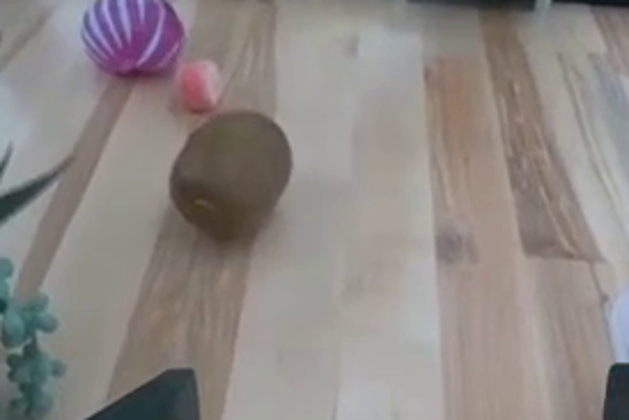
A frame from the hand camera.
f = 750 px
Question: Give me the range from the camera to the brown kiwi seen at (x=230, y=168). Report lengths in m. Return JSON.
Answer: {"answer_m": 0.335}

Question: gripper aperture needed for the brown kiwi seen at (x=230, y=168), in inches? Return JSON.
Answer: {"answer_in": 1.9}

